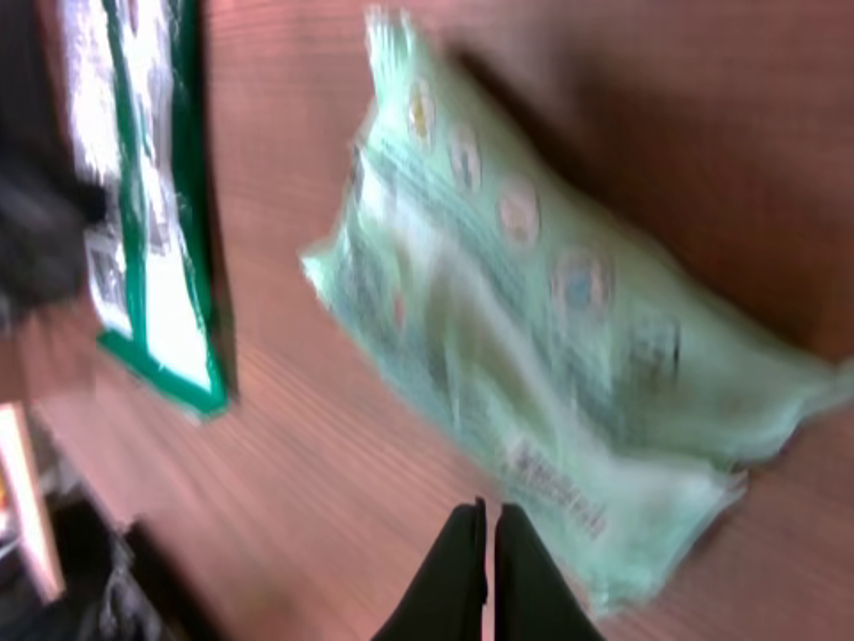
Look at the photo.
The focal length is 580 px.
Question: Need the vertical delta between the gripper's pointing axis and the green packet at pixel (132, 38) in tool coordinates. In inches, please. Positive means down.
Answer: -3.1

